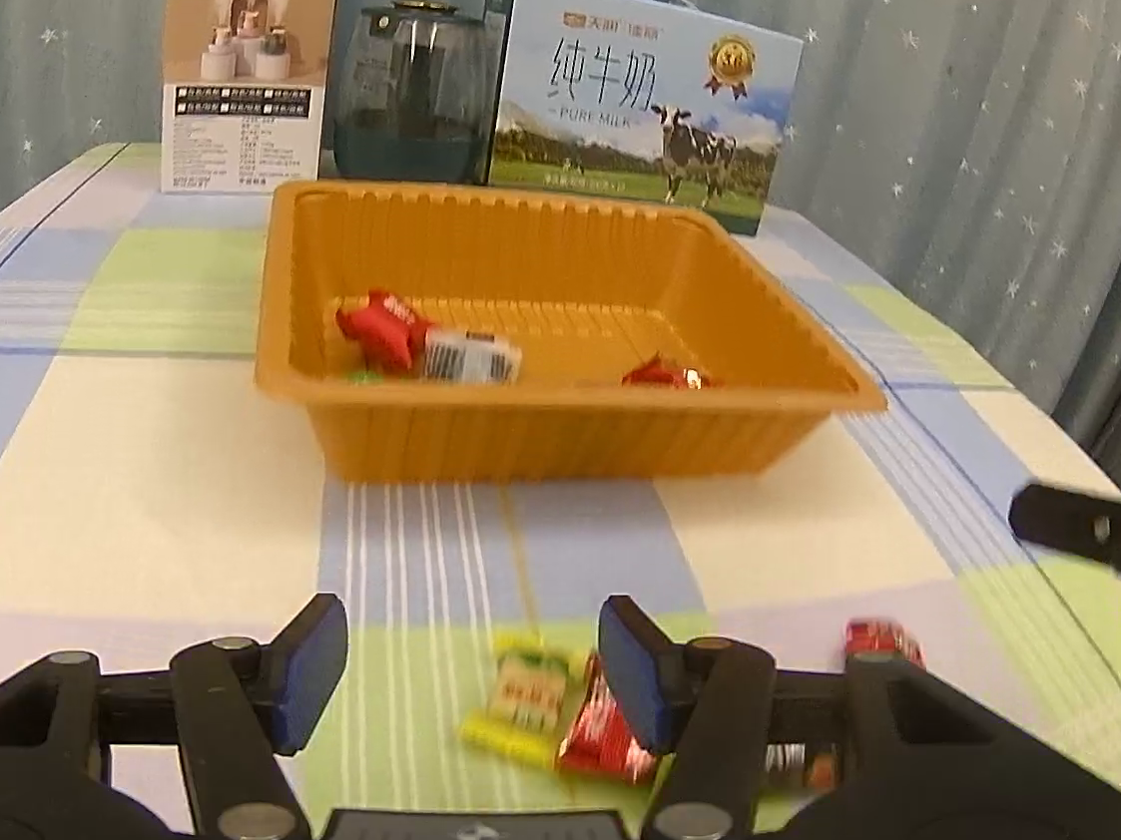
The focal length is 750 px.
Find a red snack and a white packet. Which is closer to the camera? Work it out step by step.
Red snack: pixel (601, 731), depth ≈ 20.8 cm
White packet: pixel (471, 357), depth ≈ 35.7 cm
Compare the depths: 20.8 < 35.7
Closer to the camera: red snack
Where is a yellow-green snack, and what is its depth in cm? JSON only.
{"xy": [526, 691], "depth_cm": 22.1}
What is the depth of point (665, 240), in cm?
45.5
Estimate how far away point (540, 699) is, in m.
0.219
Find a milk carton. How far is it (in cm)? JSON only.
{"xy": [646, 108], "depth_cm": 59.4}
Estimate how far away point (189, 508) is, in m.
0.281
